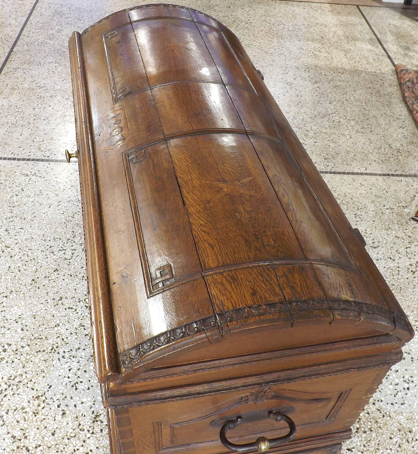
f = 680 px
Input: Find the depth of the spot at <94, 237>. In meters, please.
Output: Maybe 1.790m.
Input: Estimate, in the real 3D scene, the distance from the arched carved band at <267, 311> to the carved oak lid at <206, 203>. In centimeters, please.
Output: That's roughly 36.7cm.
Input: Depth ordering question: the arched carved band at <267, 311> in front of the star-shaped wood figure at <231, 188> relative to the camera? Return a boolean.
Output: true
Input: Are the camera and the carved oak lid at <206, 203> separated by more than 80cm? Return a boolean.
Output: true
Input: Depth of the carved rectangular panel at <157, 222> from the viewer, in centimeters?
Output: Around 174.3cm.
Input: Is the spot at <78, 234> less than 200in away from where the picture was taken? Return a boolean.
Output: true
